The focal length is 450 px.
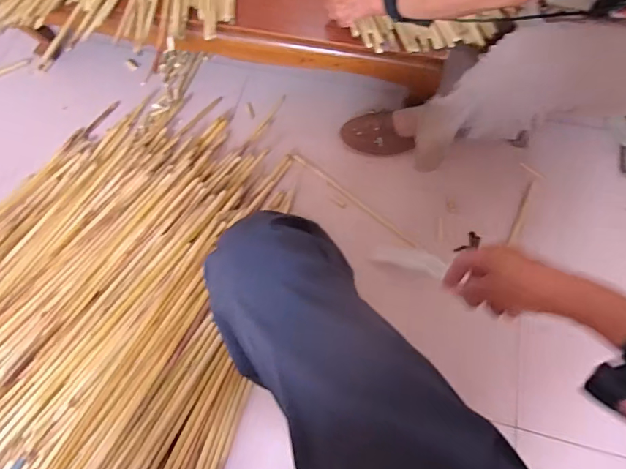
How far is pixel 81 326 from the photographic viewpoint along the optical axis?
27.59 inches

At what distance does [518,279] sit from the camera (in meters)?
0.406

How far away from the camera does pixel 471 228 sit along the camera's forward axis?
0.810 metres

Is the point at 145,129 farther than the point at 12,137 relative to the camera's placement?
No

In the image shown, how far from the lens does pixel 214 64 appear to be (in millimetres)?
937

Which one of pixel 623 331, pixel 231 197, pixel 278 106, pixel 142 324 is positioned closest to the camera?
pixel 623 331

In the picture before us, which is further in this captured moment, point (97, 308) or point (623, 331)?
point (97, 308)

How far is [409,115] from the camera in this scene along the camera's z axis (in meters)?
0.800

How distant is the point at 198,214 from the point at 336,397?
0.505 metres

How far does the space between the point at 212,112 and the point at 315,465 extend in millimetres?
714

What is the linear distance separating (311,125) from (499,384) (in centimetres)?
56.2

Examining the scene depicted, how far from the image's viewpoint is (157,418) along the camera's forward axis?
670 millimetres

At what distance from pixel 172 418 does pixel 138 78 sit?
26.62 inches

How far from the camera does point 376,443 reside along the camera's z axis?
1.097ft

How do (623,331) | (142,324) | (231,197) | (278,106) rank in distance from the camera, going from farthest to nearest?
1. (278,106)
2. (231,197)
3. (142,324)
4. (623,331)

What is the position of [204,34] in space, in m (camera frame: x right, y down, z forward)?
(-0.188, -0.344, 0.731)

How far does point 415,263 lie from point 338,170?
0.743ft

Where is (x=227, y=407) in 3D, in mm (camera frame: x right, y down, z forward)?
(-132, 259, 699)

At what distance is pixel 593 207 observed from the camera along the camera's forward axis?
0.850 m

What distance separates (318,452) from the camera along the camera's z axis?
0.364 meters

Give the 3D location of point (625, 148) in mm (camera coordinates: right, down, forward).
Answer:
(575, -163, 857)

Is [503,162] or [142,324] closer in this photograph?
[142,324]

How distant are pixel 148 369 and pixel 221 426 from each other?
0.139 m
